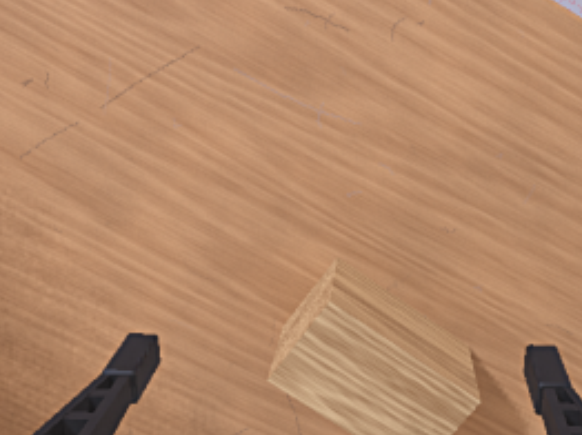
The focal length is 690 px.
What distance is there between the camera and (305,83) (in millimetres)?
264

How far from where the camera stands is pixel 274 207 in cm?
28.3

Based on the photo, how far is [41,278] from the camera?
0.31 metres

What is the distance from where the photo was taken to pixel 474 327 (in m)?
0.29

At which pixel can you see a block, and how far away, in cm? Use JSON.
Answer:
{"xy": [376, 367], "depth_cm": 25.5}
